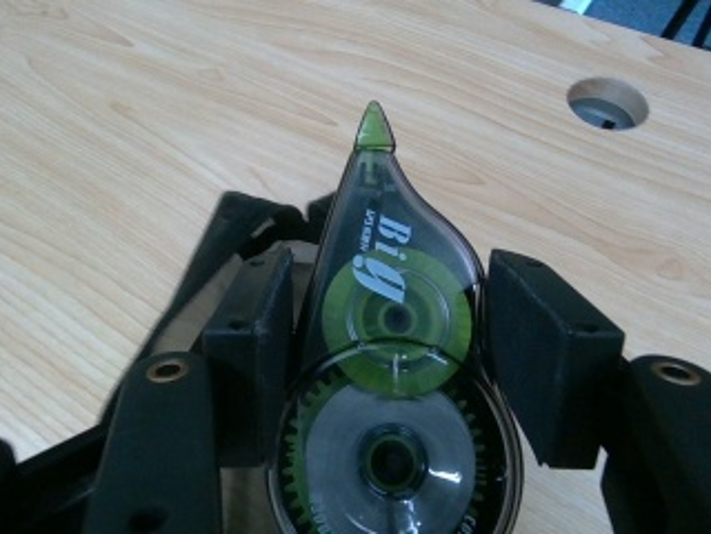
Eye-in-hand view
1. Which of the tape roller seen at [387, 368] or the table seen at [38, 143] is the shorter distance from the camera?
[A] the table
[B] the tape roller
[B]
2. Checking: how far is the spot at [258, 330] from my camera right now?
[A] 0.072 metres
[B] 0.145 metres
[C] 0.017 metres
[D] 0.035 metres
[A]
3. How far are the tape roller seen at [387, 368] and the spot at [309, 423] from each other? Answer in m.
0.015 metres
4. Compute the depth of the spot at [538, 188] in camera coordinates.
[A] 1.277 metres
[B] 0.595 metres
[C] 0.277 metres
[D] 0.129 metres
[C]
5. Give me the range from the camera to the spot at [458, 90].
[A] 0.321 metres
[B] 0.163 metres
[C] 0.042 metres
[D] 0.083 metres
[A]
